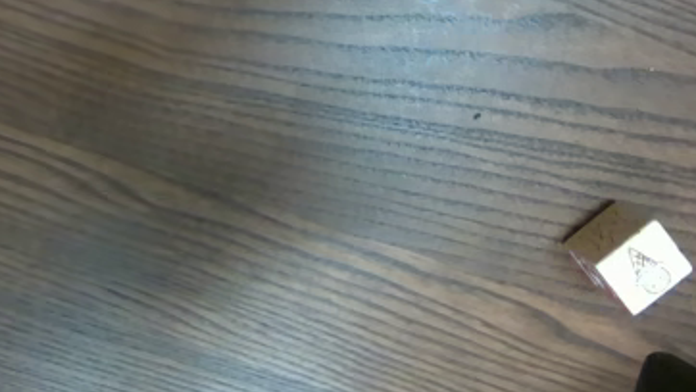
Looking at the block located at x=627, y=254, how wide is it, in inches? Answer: Close to 1.3 in.
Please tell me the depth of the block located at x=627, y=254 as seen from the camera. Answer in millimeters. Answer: 248 mm from the camera.
